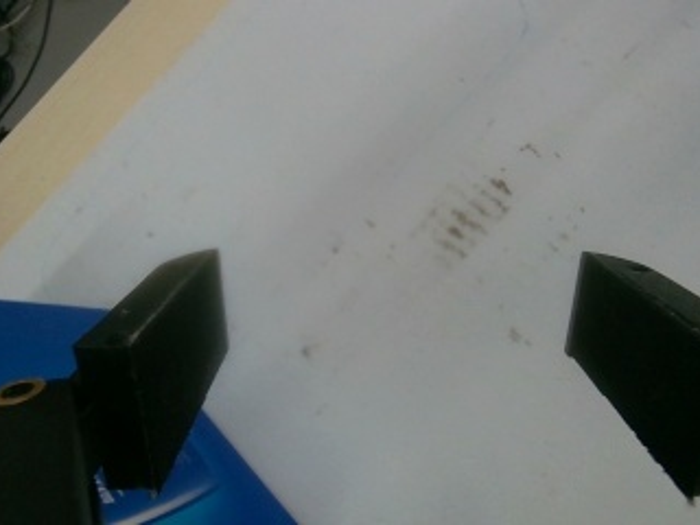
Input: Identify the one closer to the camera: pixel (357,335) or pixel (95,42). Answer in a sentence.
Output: Pixel (357,335) is nearer.
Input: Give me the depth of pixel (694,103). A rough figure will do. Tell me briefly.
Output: Approximately 0.32 m.
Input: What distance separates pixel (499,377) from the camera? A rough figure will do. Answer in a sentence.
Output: That's 0.32 m.
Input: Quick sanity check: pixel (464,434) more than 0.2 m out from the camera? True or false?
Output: True.
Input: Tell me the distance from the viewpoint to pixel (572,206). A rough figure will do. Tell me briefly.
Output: 0.32 m, roughly.
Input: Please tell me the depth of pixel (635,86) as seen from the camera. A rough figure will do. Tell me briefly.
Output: 0.33 m, roughly.
